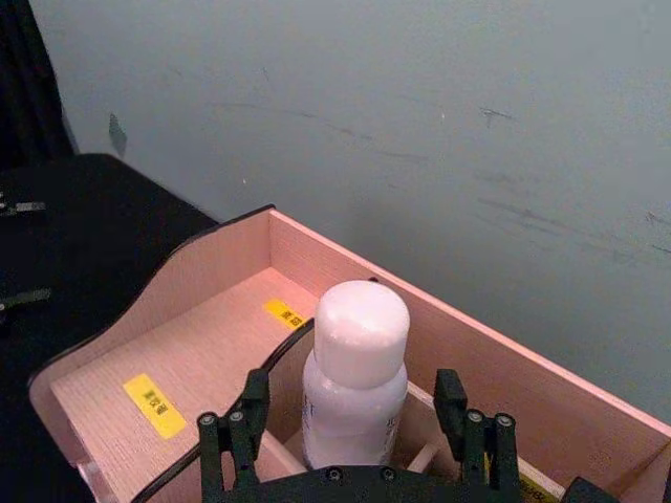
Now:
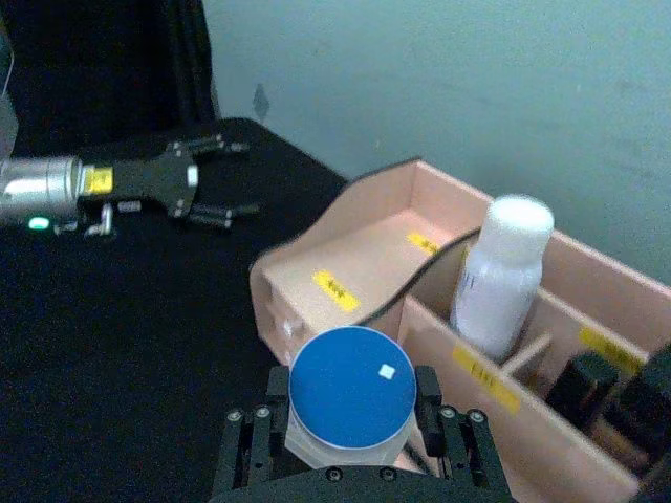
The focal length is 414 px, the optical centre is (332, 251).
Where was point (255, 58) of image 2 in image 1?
[103, 84]
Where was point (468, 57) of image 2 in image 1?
[323, 81]
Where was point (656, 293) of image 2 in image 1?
[553, 376]
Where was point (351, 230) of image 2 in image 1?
[191, 304]
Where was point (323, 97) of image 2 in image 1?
[180, 129]
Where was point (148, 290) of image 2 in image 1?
out of view
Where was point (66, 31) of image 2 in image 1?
out of view
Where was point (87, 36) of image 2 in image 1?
out of view
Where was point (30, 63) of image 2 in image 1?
out of view
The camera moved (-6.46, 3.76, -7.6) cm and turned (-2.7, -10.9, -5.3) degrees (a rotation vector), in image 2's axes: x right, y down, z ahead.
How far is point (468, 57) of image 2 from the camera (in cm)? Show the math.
Same point in image 1: (323, 81)
Lens distortion: small
With the camera's turn undone = (323, 81) rotated by (2.7, 10.9, 5.3) degrees = (420, 58)
Disparity in x = 420 - 468 = -48 px
Pixels from centre = 420 - 332 = 88 px
Depth = (focal length * move right - pixels from centre * move ahead) / disparity = (414 * (-6.46) - 88 * (-7.6)) / (-48) = (-2674.44 - (-668.8)) / (-48) = -2005.64 / (-48) = 41.8 cm
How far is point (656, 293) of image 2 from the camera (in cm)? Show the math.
Same point in image 1: (553, 376)
Lens distortion: small
With the camera's turn undone = (553, 376) rotated by (2.7, 10.9, 5.3) degrees = (648, 396)
Disparity in y = 396 - 293 = 103 px
Pixels from centre = 396 - 251 = 145 px
Depth = (focal length * move down - pixels from centre * move ahead) / disparity = (414 * 3.76 - 145 * (-7.6)) / 103 = (1556.64 - (-1102)) / 103 = 2658.64 / 103 = 25.8 cm
